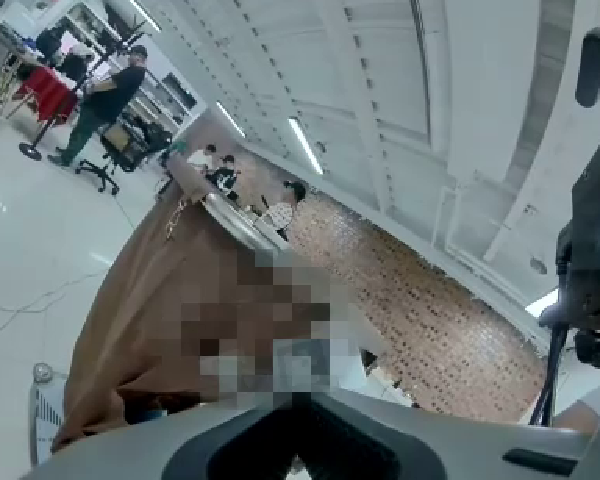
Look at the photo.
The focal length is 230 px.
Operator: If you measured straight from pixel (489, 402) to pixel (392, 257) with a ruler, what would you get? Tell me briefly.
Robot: roughly 2.36 meters
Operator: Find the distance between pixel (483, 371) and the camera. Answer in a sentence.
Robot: Pixel (483, 371) sits about 2.00 meters away.
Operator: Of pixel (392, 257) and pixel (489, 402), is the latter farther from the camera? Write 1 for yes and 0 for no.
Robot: 0
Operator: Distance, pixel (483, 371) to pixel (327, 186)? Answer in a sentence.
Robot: I get 3.75 meters.
